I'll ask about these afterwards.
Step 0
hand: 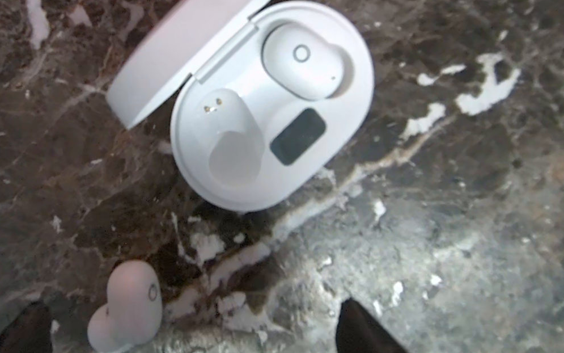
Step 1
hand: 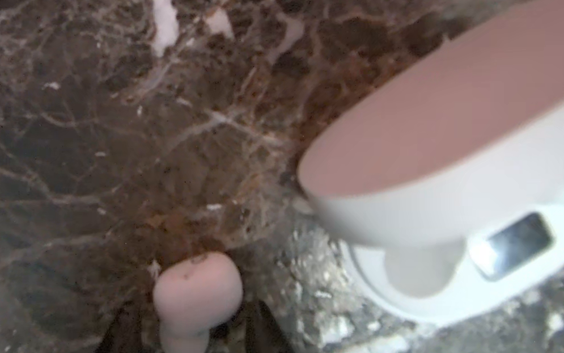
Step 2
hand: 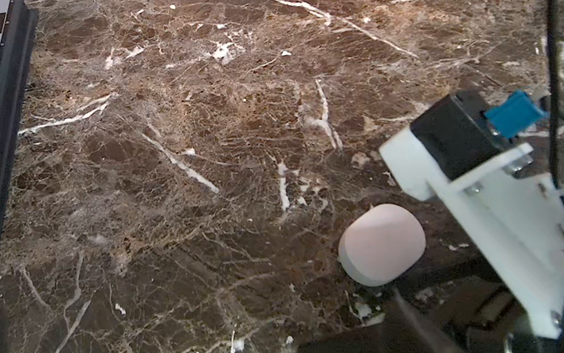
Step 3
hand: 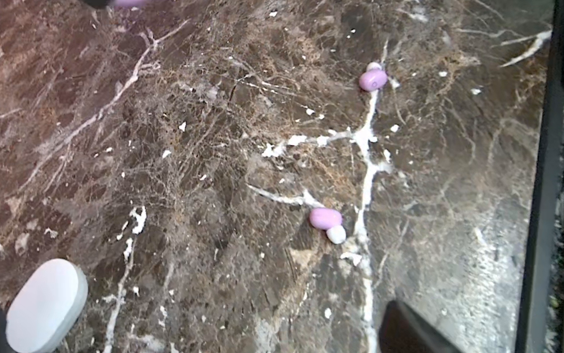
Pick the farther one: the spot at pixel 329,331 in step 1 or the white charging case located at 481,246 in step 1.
The spot at pixel 329,331 in step 1 is more distant.
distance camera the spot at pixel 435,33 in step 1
About 9.9 centimeters from the camera.
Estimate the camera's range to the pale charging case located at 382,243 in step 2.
The camera is 29.9 centimeters from the pale charging case located at 382,243 in step 2.
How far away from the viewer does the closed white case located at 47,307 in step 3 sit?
25.0 centimeters, roughly.
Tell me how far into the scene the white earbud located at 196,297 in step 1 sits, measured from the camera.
It's about 9.8 centimeters away.
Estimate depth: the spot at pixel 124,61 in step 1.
Roughly 8.7 centimeters.
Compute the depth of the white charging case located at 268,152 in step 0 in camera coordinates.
Looks like 10.5 centimeters.
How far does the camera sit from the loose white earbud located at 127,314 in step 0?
Roughly 10.9 centimeters.
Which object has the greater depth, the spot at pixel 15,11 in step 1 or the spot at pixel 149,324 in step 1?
The spot at pixel 149,324 in step 1 is more distant.
